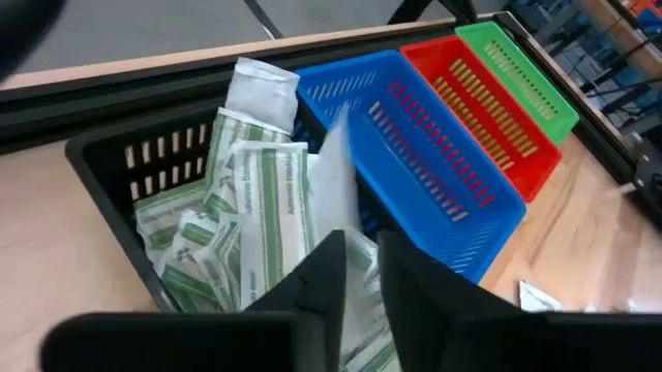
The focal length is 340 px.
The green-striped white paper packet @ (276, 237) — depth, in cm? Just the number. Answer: 14
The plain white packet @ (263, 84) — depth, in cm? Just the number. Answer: 17
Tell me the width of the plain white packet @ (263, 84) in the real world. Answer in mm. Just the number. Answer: 37
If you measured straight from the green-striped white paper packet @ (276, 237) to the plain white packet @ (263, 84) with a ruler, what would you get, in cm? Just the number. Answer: 8
